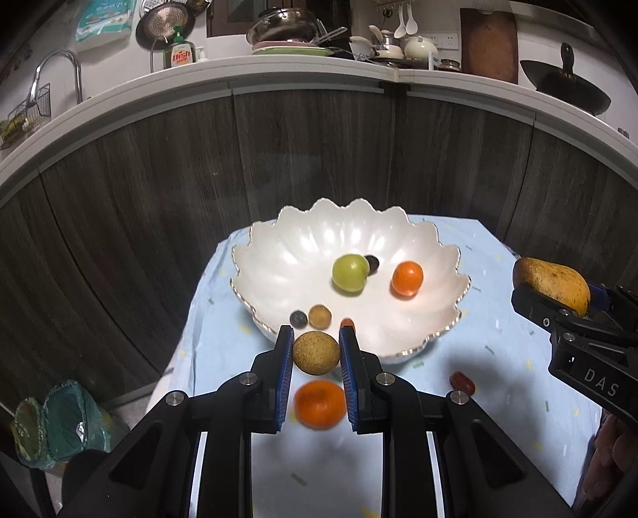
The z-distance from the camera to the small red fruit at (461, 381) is 0.201 m.
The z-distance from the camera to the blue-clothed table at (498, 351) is 0.232 m.
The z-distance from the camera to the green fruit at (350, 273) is 0.292 m.
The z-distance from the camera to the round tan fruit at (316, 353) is 0.100 m.
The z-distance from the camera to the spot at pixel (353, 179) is 0.616 m.
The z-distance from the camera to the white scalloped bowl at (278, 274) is 0.334 m.
